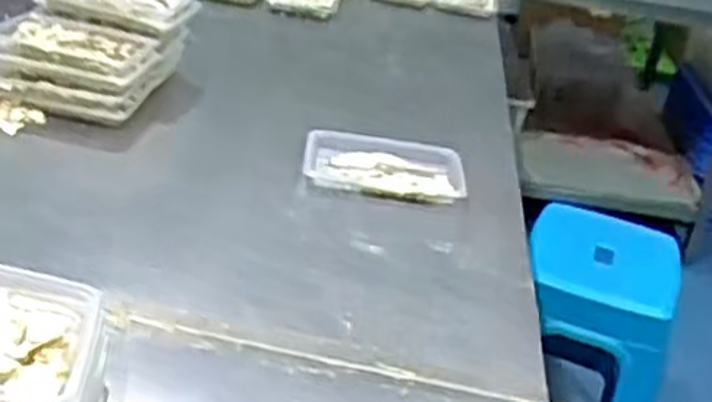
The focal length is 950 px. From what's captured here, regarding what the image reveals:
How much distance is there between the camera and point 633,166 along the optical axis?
2.623 meters

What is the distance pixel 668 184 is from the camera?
8.257 feet

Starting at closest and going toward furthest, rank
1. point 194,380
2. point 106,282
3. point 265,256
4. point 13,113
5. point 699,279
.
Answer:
point 194,380 → point 106,282 → point 265,256 → point 13,113 → point 699,279

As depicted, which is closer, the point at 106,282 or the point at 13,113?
the point at 106,282

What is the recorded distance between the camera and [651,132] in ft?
9.179

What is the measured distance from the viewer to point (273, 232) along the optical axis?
3.494 ft

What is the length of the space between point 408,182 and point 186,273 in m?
0.351

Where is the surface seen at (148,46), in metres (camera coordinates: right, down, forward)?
(-0.298, -0.222, 1.341)

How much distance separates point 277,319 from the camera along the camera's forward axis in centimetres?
92.7

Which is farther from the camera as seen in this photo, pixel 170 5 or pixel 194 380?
pixel 170 5

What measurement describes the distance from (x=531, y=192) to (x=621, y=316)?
1.002 metres

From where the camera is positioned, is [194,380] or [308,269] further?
[308,269]

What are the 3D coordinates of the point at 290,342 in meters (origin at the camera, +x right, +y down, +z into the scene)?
(-0.062, 0.134, 0.898)

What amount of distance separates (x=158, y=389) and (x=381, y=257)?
0.340 meters

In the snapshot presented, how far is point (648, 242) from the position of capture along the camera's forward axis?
1643 mm

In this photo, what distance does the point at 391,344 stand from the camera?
0.915 m

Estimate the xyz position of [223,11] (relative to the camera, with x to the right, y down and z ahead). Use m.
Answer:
(-0.250, -0.358, 1.764)

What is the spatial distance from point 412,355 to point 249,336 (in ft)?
0.508

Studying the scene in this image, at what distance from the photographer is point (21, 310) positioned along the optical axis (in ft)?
2.389

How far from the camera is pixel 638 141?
2.720 meters

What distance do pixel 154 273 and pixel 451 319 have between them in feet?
0.983

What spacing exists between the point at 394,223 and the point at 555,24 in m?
1.735

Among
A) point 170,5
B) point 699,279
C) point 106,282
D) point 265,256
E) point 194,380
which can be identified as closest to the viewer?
point 194,380
